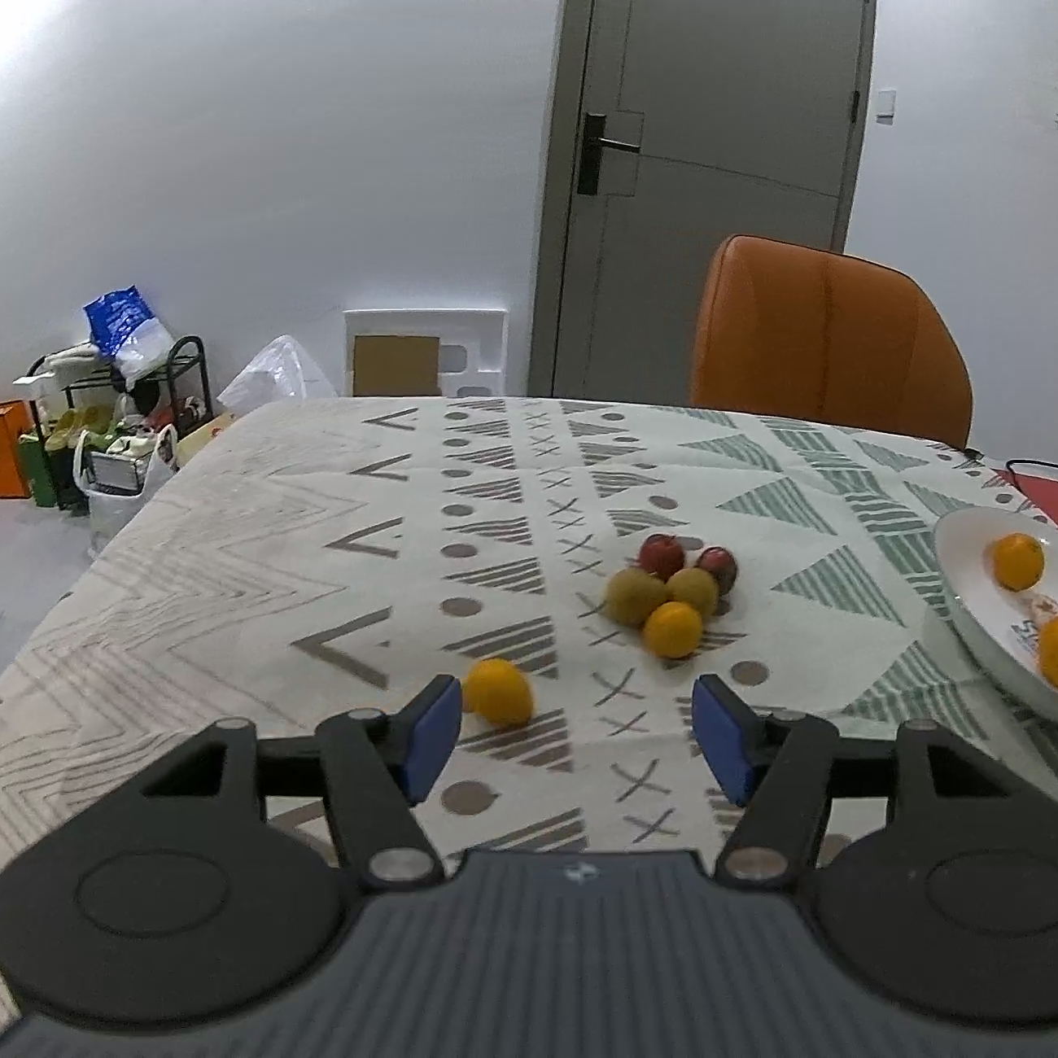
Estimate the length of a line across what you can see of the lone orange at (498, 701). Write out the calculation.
Physical size ≈ 2.7 cm
Edges: (494, 658), (502, 728)
Size in pixels = √((502 − 494)² + (728 − 658)²) = 70 px
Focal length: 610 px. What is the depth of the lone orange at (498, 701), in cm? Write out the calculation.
Distance = focal length × physical size ÷ size in pixels = 610 × 2.7 ÷ 70 = 23.5 cm
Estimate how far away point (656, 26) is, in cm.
116.9
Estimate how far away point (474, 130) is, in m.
1.311
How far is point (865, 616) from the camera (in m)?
0.300
